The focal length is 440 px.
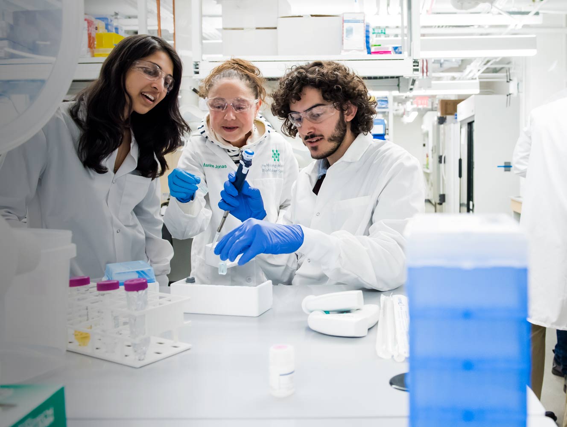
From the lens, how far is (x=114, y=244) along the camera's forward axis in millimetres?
1770

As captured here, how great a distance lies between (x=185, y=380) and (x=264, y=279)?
0.68m

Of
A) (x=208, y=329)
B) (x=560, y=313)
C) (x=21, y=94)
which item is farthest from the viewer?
(x=560, y=313)

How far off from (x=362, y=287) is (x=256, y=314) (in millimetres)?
475

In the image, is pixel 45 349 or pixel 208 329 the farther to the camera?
pixel 208 329

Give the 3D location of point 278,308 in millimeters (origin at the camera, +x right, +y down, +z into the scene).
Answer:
(-15, 295, 1358)

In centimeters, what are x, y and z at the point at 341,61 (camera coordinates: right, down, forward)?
(32, -82, 236)

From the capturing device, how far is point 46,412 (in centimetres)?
56

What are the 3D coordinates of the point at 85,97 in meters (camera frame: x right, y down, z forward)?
(-0.80, -0.47, 1.76)

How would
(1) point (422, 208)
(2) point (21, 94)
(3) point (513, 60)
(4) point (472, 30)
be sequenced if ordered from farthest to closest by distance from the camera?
(3) point (513, 60), (4) point (472, 30), (1) point (422, 208), (2) point (21, 94)

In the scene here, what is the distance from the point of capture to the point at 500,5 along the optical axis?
510cm

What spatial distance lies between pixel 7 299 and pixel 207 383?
1.25 ft

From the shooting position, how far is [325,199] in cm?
182

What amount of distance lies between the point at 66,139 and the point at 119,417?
127cm

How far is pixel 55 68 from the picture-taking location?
0.70 m

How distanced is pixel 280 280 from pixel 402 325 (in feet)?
3.26

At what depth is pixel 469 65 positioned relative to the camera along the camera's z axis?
7.93 metres

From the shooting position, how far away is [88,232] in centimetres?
171

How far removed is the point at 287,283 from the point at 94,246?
84 centimetres

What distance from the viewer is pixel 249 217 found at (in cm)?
179

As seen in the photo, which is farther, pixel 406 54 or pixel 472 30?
pixel 472 30

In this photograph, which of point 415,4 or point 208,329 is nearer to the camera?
point 208,329

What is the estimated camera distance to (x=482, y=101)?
6.38 meters
